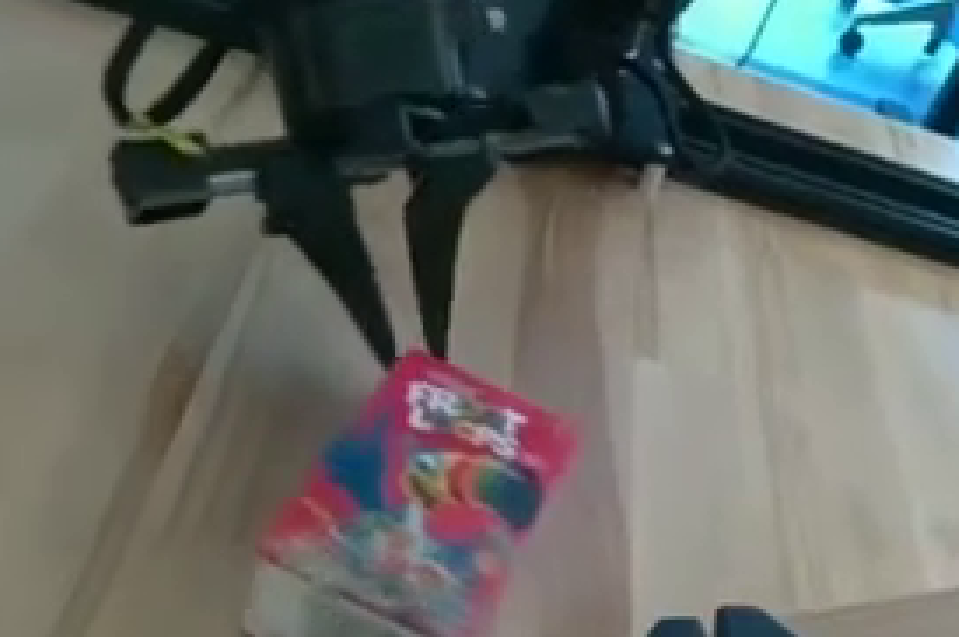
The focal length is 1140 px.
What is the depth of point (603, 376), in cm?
52.3
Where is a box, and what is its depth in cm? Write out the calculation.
Position in the image: (386, 554)
Opposite edges: (310, 478), (506, 580)
Size in pixels = √((506 - 310)² + (580 - 478)²) = 221 px
Actual size ≈ 7.0 cm
Depth = focal length · actual size / size in pixels = 1140 · 7.0 / 221 = 36.1 cm
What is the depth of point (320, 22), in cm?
38.7
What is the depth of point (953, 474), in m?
0.56
